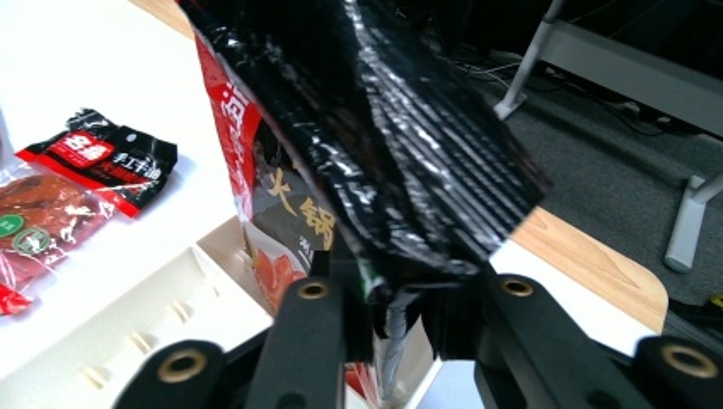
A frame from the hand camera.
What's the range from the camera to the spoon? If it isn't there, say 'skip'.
skip
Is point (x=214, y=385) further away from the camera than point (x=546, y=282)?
No.
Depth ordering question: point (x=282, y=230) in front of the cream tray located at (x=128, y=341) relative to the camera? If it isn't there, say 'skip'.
Yes.
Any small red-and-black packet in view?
Yes.
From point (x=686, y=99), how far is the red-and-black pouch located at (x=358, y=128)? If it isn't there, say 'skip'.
Around 165.8 centimeters.
